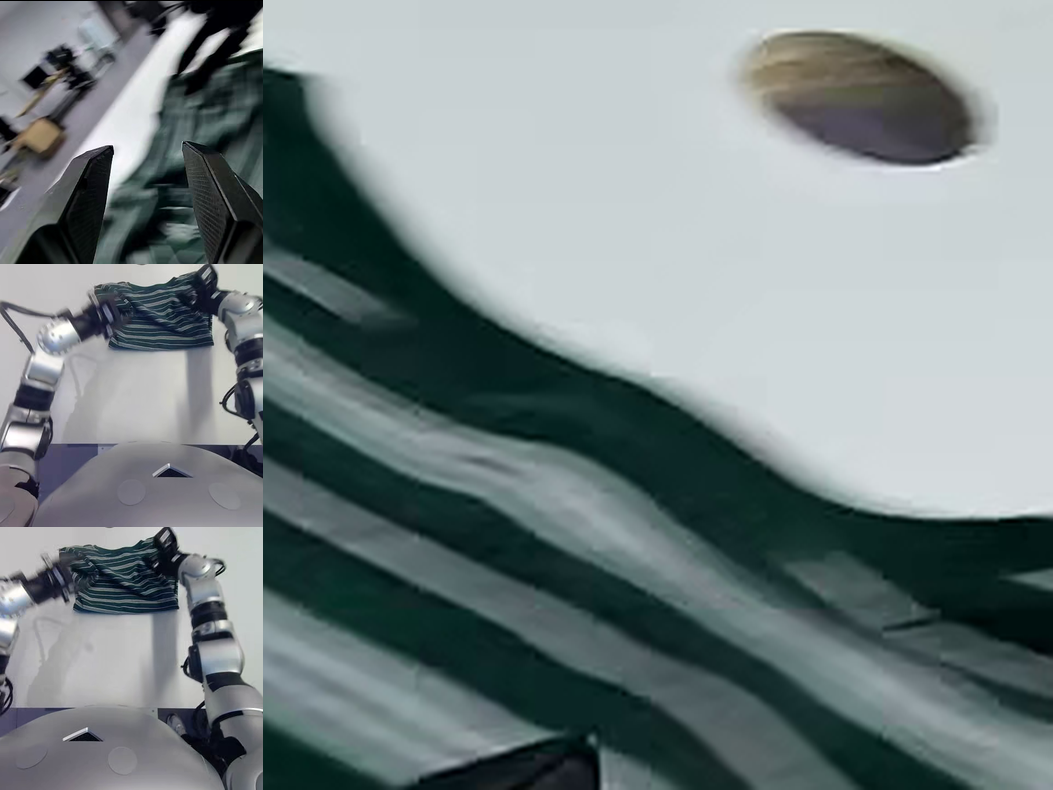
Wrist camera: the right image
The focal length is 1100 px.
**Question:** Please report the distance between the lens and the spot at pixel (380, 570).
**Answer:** 17 centimeters

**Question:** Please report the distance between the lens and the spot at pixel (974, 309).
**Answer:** 23 centimeters

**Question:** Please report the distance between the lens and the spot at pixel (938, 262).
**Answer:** 24 centimeters

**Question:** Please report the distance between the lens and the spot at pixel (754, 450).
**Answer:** 19 centimeters

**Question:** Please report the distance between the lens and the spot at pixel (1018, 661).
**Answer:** 16 centimeters

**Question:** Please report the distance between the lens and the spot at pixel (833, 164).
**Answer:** 26 centimeters

